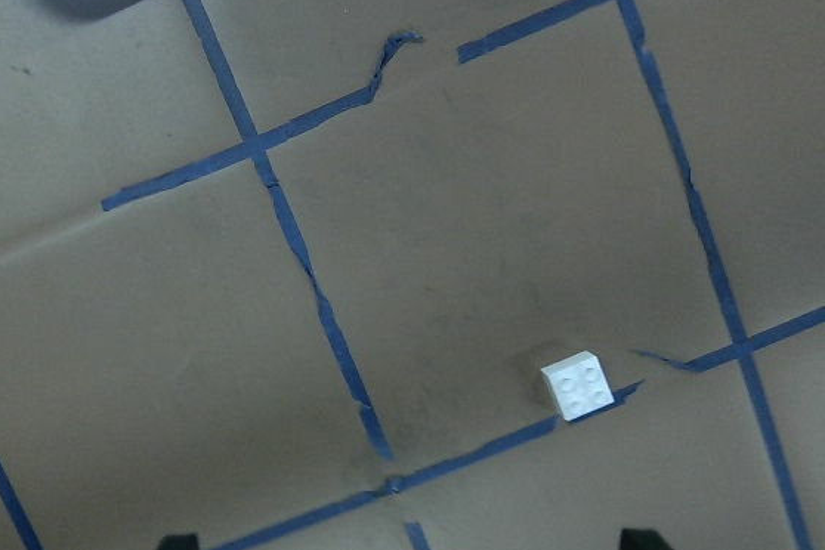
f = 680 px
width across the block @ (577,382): 1.3 in
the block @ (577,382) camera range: 16.4 in
